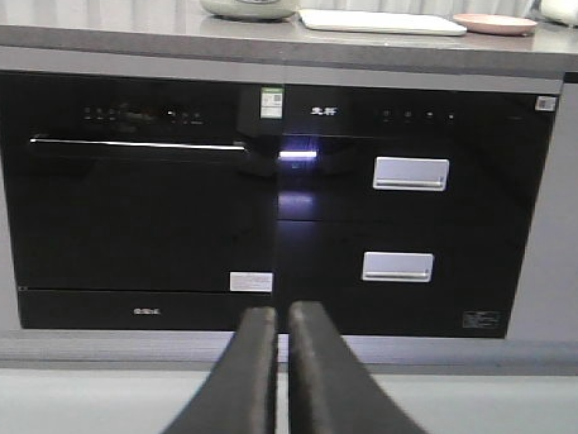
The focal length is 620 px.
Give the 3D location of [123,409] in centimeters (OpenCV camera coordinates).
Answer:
(-37.6, 43.6, 144.0)

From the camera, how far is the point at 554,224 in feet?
4.836

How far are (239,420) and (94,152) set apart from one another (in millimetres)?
1306

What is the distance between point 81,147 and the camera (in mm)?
1304

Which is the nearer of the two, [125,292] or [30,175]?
[30,175]

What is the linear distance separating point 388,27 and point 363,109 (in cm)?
24.8

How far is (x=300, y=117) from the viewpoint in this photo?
1322 mm

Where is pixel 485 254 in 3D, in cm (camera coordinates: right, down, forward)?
(46.5, 8.9, 149.9)

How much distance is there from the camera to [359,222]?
4.725ft

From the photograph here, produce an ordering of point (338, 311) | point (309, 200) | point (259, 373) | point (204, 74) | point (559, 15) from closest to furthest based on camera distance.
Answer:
point (259, 373) < point (204, 74) < point (309, 200) < point (338, 311) < point (559, 15)

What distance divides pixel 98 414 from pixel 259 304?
43.7cm

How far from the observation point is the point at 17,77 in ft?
4.075

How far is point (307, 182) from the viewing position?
1.389 metres

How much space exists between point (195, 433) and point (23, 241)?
1.445m

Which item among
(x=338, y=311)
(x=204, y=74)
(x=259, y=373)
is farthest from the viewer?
(x=338, y=311)

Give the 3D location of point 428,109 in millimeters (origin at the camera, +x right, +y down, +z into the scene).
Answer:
(298, -231, 1334)

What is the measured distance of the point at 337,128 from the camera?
1339 mm

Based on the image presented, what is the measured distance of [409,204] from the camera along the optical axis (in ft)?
4.687

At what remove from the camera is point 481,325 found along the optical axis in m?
1.590

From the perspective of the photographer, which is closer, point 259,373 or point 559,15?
point 259,373

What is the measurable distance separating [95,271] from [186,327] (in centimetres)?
25.9

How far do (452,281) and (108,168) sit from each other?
0.846m
